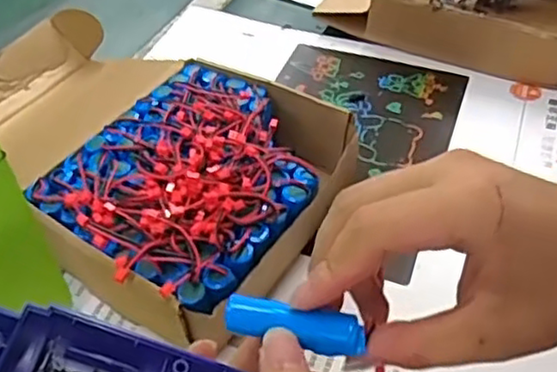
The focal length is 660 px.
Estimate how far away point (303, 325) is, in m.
0.25
